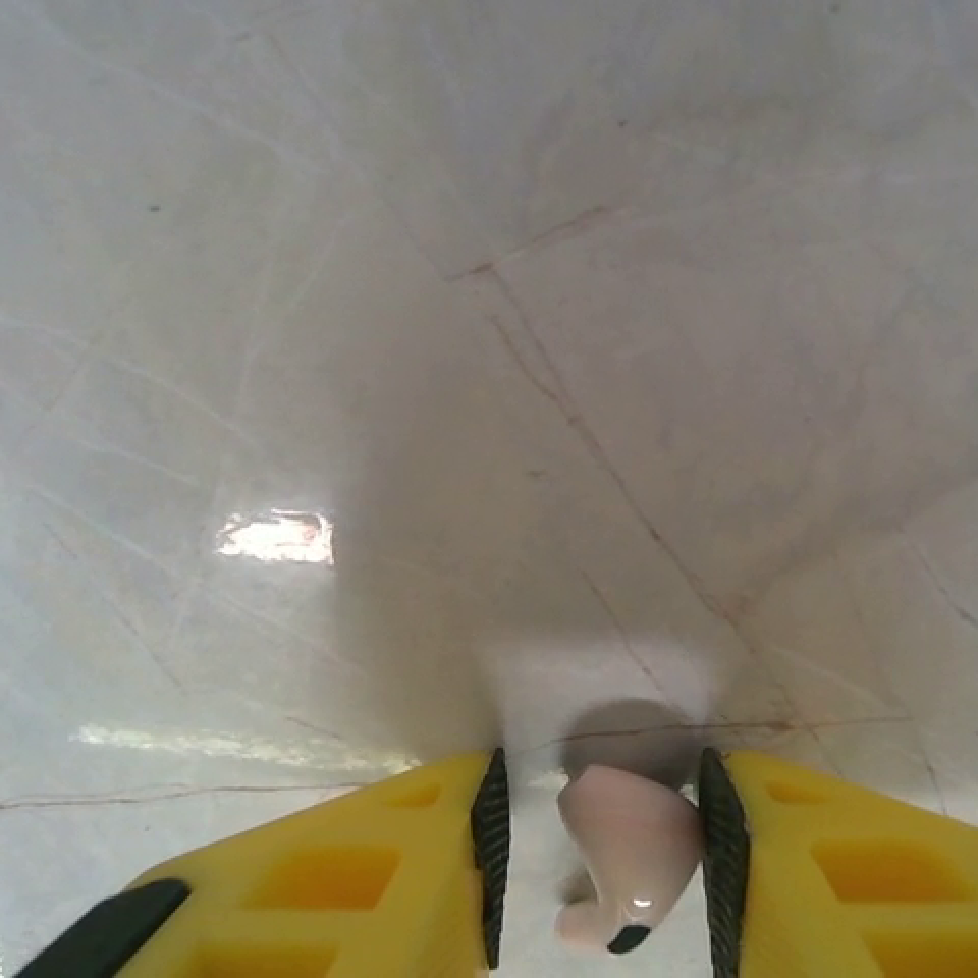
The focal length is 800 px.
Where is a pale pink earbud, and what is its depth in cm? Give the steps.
Pixel: (636, 834)
Edge pixels: (584, 859), (700, 861)
Span in the image = √((700 − 584)² + (861 − 859)²) = 116 px
Physical span ≈ 1.3 cm
Depth = focal length × physical span ÷ span in the image = 800 × 1.3 ÷ 116 = 9.0 cm
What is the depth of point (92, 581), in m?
0.082
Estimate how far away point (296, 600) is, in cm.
8.2
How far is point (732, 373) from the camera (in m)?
0.070
